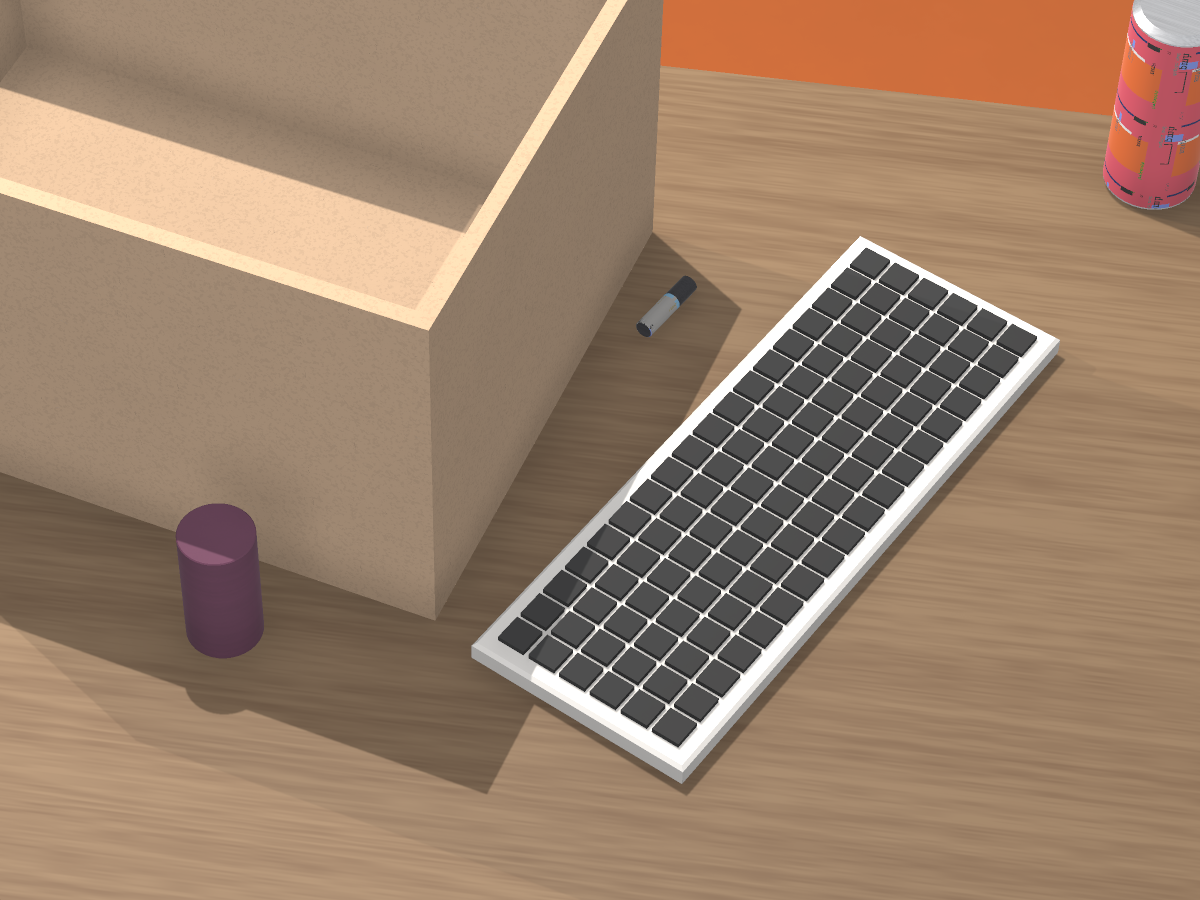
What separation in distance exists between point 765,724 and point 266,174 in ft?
1.528

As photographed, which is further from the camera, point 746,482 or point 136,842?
point 746,482

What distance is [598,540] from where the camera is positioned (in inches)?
72.25

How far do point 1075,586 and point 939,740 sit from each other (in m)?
0.125

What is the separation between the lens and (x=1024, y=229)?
79.12 inches

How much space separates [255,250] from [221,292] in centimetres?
29.2

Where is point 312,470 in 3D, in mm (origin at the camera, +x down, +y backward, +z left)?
(10, -1768, 143)

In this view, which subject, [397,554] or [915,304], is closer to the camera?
[397,554]

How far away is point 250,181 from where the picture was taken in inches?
79.41

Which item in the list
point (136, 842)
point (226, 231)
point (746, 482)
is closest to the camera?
point (136, 842)

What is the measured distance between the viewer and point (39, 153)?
2.028 metres

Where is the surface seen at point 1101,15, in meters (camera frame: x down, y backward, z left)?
(-0.421, -3.454, -0.486)

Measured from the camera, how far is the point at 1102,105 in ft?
11.065

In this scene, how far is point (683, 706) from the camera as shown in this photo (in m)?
1.768

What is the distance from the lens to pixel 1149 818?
175.0 centimetres

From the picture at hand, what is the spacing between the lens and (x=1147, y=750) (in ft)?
5.830

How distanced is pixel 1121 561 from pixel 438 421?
15.09 inches
